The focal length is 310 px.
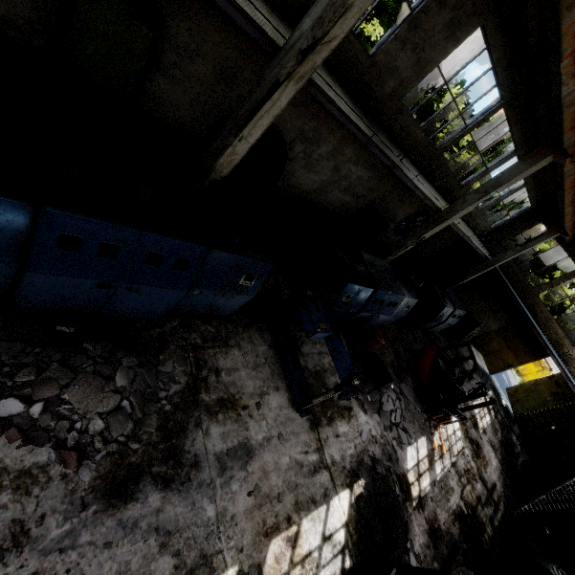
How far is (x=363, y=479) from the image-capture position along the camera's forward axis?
7253mm

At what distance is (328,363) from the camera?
28.5ft

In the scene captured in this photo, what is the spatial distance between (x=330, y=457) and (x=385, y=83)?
34.2ft

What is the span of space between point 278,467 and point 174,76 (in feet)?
29.7

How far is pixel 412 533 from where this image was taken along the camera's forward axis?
24.9ft

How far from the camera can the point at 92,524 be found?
3.71m

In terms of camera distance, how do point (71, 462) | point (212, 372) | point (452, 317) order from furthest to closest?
point (452, 317), point (212, 372), point (71, 462)

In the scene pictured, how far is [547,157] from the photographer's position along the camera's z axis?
9.75 metres

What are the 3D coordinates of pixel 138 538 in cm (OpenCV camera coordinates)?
(-192, 322, 394)

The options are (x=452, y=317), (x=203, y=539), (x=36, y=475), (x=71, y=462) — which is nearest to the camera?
(x=36, y=475)

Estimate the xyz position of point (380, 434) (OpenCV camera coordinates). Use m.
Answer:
(2.66, 4.23, 8.70)

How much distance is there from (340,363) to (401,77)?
28.5ft

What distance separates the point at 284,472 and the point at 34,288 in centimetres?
516

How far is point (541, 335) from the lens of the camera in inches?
697

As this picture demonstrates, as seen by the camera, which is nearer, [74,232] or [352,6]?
[74,232]

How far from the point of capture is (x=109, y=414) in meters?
4.12

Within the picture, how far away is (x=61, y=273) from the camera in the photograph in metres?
3.85

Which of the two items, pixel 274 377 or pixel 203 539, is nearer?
pixel 203 539

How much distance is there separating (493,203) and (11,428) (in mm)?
22229

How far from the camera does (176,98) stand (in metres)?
7.88

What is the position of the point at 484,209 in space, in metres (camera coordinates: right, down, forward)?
(11.93, -4.73, 18.39)

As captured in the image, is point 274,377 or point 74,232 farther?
point 274,377

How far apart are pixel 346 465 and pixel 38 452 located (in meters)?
6.02
